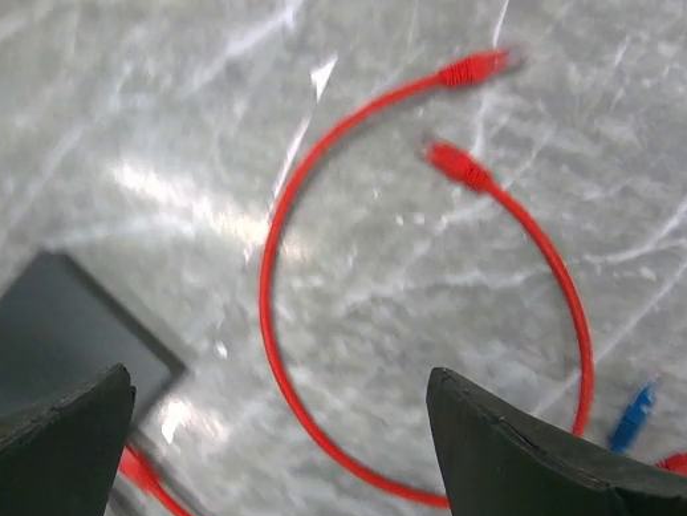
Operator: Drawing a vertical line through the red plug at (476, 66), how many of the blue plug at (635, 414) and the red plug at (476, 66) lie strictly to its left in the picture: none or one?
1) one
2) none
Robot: 2
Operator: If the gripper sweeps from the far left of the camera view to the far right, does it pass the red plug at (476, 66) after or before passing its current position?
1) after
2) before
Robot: 1
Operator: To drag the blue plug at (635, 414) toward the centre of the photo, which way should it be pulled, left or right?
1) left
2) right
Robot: 1
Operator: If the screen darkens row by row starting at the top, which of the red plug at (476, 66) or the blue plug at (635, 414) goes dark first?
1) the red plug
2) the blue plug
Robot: 1
